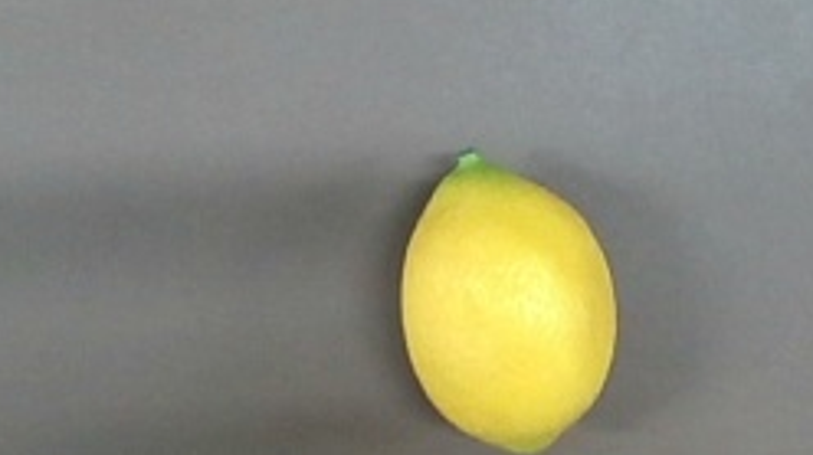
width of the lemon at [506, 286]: 2.6 in
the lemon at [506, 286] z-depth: 14.2 in
